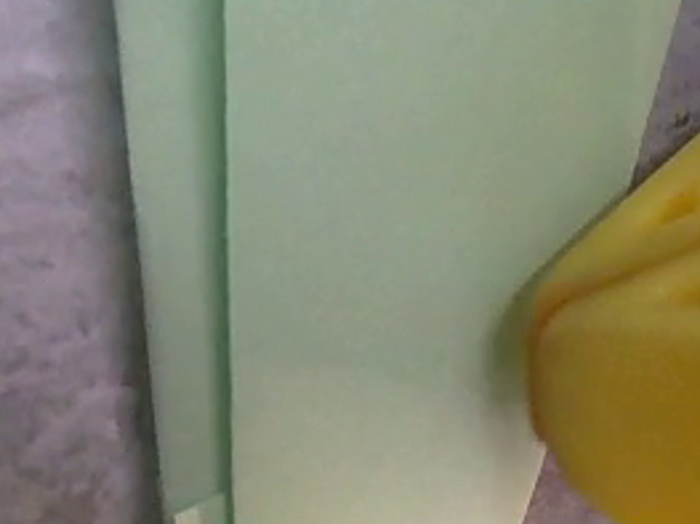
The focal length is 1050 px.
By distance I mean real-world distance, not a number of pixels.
The vector from the point at (624, 442) to the point at (25, 174) has a length of 0.045 m.
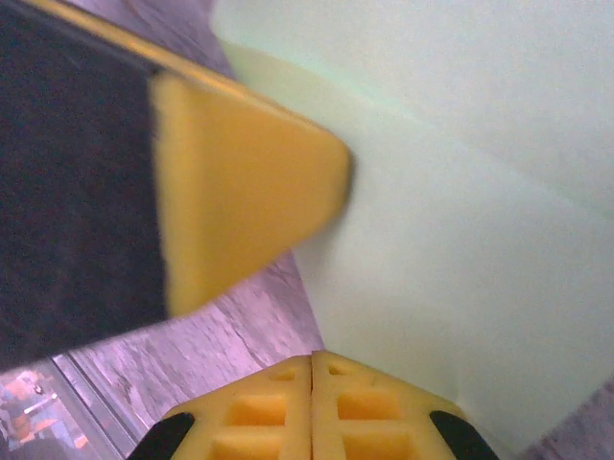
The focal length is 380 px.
The vector from the point at (173, 415) to the point at (586, 310) has a length of 0.069 m.
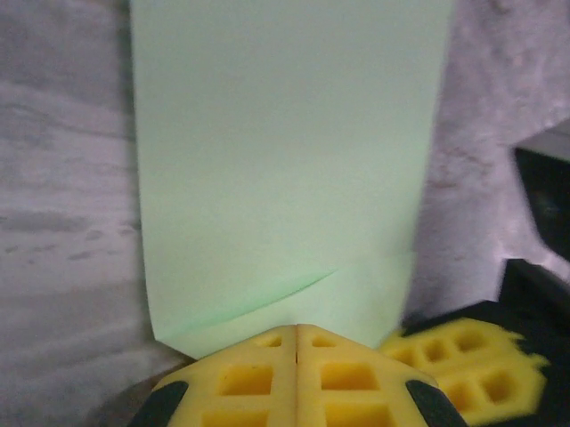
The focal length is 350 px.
The vector from the point at (301, 269) to the point at (268, 263) has a length of 0.013 m.
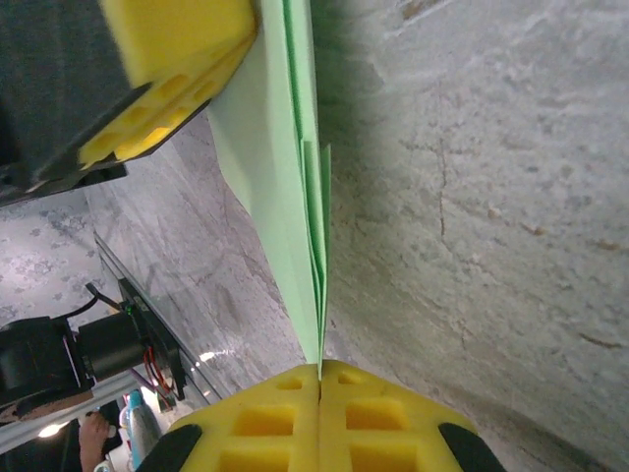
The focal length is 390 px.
The vector from the point at (366, 378) to the point at (49, 250) has a length of 0.690 m.
